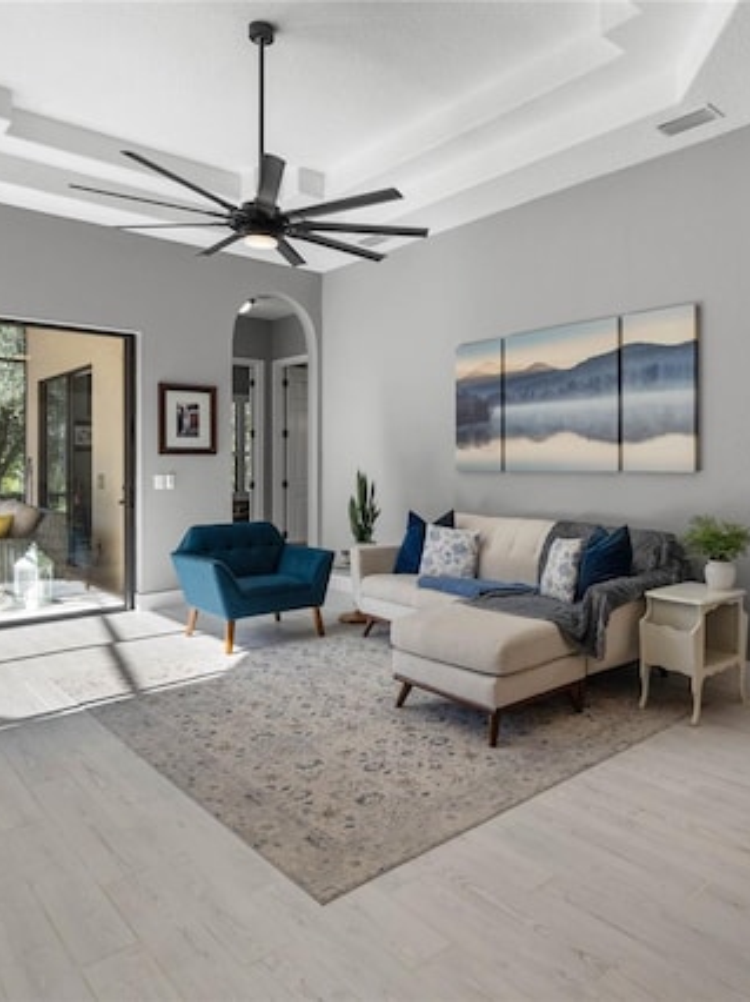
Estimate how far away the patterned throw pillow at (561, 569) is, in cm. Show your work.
Opposite edges: (565, 537), (555, 598)
Real size ≈ 35.3 cm
Size in the image = √((565 - 555)² + (598 - 537)²) = 62 px
Focal length ≈ 730 px
Distance = focal length · real size / size in the image = 730 · 35.3 / 62 = 415.6 cm
